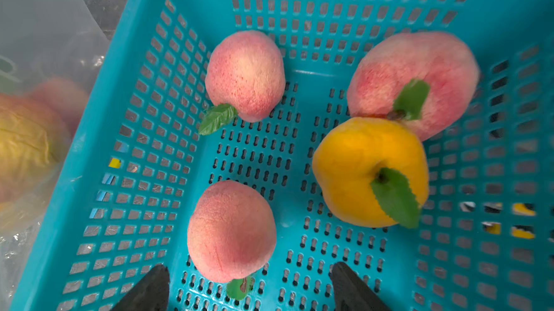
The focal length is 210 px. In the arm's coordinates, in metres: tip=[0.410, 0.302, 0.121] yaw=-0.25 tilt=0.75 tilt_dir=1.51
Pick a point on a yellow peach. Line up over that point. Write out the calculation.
Yellow peach: pixel (353, 163)
Going straight down, the gripper lands at: (264, 262)
Offset right in the picture: about 0.061 m
Offset up in the picture: about 0.060 m
Picture right, in the arm's axes = (cos(yaw), sin(yaw)) = (cos(-0.25), sin(-0.25)) = (0.969, -0.247)
Picture up, in the arm's axes = (-sin(yaw), cos(yaw)) = (0.247, 0.969)
Move = offset right * picture right + offset up * picture up = 0.061 * (0.969, -0.247) + 0.060 * (0.247, 0.969) = (0.074, 0.043) m
New position = tip + move = (0.410, 0.302) + (0.074, 0.043) = (0.484, 0.345) m
Distance to move = sqrt(0.074^2 + 0.043^2) = 0.086 m
Lined up before the move (within 0.02 m)? 0.086 >= 0.02, so no
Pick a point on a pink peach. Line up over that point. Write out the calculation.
Pink peach: pixel (231, 232)
Going straight down, the gripper lands at: (264, 262)
Offset right in the picture: about -0.020 m
Offset up in the picture: about 0.020 m
Picture right, in the arm's axes = (cos(yaw), sin(yaw)) = (cos(-0.25), sin(-0.25)) = (0.969, -0.247)
Picture up, in the arm's axes = (-sin(yaw), cos(yaw)) = (0.247, 0.969)
Move = offset right * picture right + offset up * picture up = -0.020 * (0.969, -0.247) + 0.020 * (0.247, 0.969) = (-0.014, 0.024) m
New position = tip + move = (0.410, 0.302) + (-0.014, 0.024) = (0.396, 0.326) m
Distance to move = sqrt((-0.014)^2 + 0.024^2) = 0.028 m
Lined up before the move (within 0.02 m)? 0.028 >= 0.02, so no
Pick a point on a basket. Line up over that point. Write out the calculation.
Basket: pixel (148, 79)
Going straight down, the gripper lands at: (264, 262)
Offset right in the picture: about -0.079 m
Offset up in the picture: about 0.119 m
Picture right, in the arm's axes = (cos(yaw), sin(yaw)) = (cos(-0.25), sin(-0.25)) = (0.969, -0.247)
Picture up, in the arm's axes = (-sin(yaw), cos(yaw)) = (0.247, 0.969)
Move = offset right * picture right + offset up * picture up = -0.079 * (0.969, -0.247) + 0.119 * (0.247, 0.969) = (-0.047, 0.135) m
New position = tip + move = (0.410, 0.302) + (-0.047, 0.135) = (0.363, 0.437) m
Distance to move = sqrt((-0.047)^2 + 0.135^2) = 0.143 m
Lined up before the move (within 0.02 m)? 0.143 >= 0.02, so no
